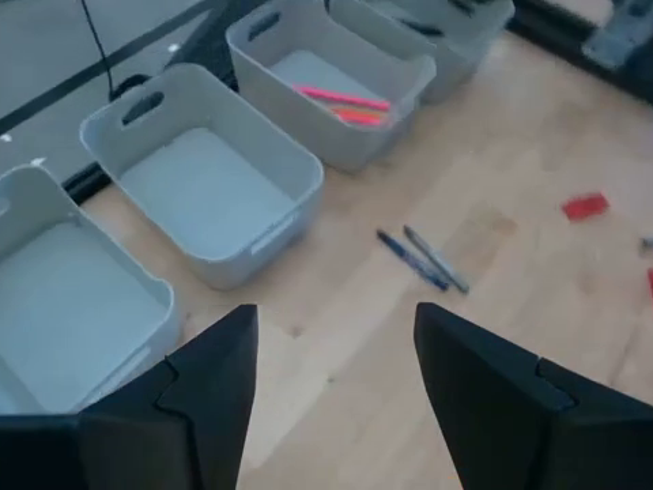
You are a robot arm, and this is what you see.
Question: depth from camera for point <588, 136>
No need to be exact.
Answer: Point <588, 136> lies at roughly 22 inches from the camera.

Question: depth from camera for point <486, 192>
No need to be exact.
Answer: Point <486, 192> lies at roughly 19 inches from the camera.

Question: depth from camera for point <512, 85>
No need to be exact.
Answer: Point <512, 85> lies at roughly 23 inches from the camera.

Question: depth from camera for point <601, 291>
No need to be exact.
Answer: Point <601, 291> lies at roughly 18 inches from the camera.

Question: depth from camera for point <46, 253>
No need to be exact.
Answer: Point <46, 253> lies at roughly 16 inches from the camera.

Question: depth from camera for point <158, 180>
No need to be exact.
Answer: Point <158, 180> lies at roughly 18 inches from the camera.

